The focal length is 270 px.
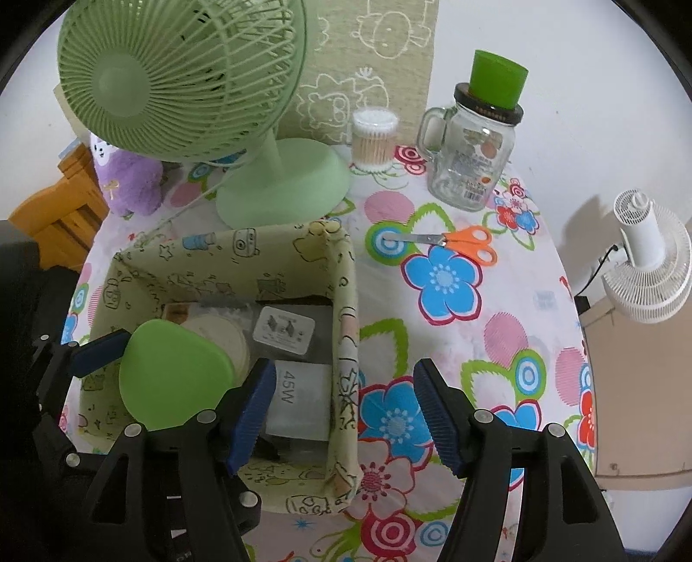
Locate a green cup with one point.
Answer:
(498, 80)

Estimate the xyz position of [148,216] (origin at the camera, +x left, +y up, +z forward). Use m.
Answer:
(0.294, 0.119, 0.309)

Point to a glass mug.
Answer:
(472, 160)

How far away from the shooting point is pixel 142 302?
0.185 m

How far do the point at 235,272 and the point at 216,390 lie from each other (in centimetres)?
8.7

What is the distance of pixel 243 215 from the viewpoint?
0.278 meters

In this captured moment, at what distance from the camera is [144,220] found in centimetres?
30.8

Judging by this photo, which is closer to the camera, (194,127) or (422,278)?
(194,127)

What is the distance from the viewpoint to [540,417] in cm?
18.1

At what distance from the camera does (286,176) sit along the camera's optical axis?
0.284 meters

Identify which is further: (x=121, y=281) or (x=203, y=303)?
(x=203, y=303)

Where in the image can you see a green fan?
[182,87]

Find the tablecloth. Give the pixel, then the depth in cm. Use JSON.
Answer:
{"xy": [476, 346], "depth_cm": 21.6}

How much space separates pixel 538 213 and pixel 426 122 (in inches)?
7.99

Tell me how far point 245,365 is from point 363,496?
14.0cm

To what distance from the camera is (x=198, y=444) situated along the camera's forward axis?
0.201ft

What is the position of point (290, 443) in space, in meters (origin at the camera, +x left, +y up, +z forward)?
(0.040, -0.110, 0.175)

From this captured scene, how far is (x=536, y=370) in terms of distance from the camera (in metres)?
0.201

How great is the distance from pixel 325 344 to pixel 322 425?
0.067m

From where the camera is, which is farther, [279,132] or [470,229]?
[279,132]

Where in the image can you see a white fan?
[649,268]

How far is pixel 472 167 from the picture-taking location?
225 millimetres
